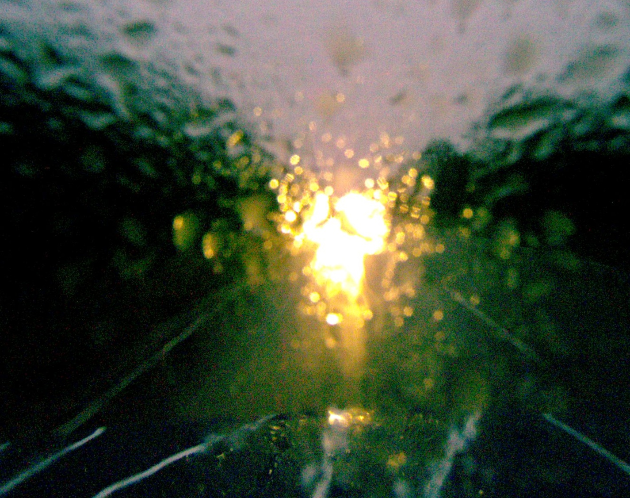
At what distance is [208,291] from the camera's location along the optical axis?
8344 mm

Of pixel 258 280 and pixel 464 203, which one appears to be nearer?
pixel 258 280

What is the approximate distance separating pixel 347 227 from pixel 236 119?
15.4 metres

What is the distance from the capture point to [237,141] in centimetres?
3430

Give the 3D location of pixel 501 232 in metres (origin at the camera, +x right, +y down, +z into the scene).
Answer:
(10.27, -0.88, 21.51)

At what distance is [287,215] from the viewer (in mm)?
49643

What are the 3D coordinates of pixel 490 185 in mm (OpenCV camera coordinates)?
(12127, -4353, 26856)

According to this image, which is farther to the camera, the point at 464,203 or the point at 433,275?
the point at 464,203

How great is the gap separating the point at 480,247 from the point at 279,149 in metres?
40.3

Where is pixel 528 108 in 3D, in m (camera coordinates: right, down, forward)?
(13.92, -9.14, 24.73)

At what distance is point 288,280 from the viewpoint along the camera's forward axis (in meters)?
9.41

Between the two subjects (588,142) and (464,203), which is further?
(464,203)

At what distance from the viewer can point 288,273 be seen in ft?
33.8

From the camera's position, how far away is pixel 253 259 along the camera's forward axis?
12394 mm

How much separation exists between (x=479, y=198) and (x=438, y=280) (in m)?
23.3

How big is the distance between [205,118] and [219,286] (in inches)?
956

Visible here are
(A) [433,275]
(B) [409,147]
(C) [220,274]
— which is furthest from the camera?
(C) [220,274]

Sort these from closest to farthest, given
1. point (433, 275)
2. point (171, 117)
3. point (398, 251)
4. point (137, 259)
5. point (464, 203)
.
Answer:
point (433, 275)
point (398, 251)
point (137, 259)
point (171, 117)
point (464, 203)

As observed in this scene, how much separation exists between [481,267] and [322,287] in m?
4.30

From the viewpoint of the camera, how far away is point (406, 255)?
12.6m

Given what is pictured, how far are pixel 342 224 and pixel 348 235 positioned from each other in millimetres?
798

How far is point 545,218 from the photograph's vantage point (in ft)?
63.7

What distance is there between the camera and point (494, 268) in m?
9.82
